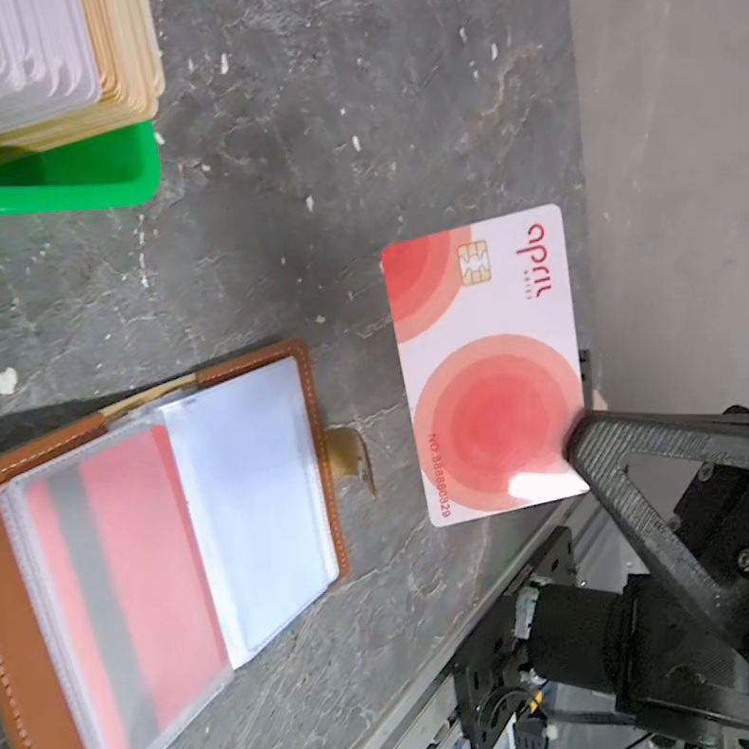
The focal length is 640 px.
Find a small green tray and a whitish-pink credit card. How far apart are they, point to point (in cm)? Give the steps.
Small green tray: pixel (109, 176), depth ≈ 16.6 cm
Whitish-pink credit card: pixel (480, 282), depth ≈ 18.9 cm
Offset across the image ≈ 10.5 cm
Depth offset = 18.9 − 16.6 = 2.3 cm
Total distance = √(offset across the image² + depth offset²) = √(10.5² + 2.3²) = 10.7 cm
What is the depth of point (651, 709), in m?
0.361
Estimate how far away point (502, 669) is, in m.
0.407
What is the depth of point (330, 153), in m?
0.294
